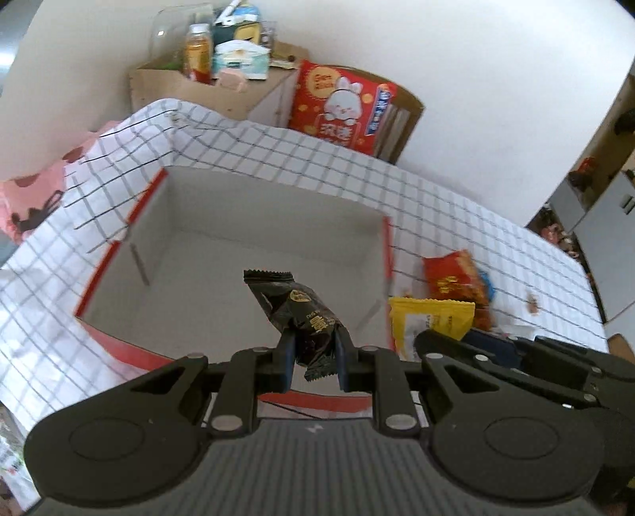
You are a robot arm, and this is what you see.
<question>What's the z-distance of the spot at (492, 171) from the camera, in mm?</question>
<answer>1114 mm.</answer>
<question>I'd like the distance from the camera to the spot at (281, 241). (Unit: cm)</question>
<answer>38.5 cm.</answer>
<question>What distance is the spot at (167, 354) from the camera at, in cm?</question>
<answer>28.7 cm.</answer>
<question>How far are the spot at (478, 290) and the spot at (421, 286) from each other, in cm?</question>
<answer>9.1 cm.</answer>
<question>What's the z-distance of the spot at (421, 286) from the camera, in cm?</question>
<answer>42.1 cm.</answer>
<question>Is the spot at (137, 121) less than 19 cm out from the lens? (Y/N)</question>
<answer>N.</answer>
